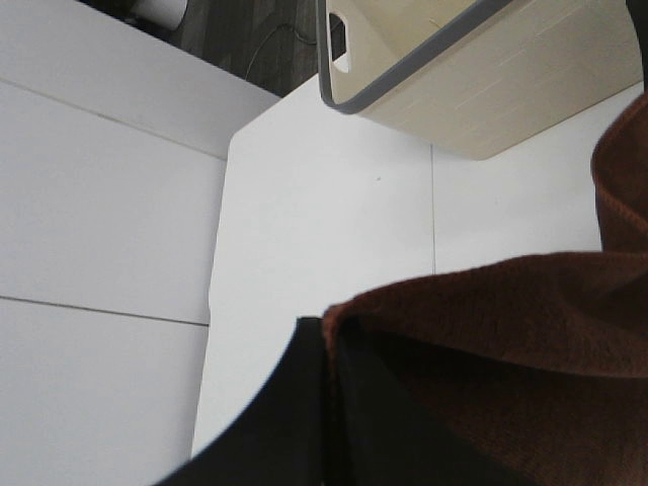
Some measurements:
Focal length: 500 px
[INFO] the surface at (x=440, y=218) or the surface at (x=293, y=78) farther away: the surface at (x=293, y=78)
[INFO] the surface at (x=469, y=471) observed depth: 6.1 cm
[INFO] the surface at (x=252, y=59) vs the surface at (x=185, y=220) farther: the surface at (x=252, y=59)
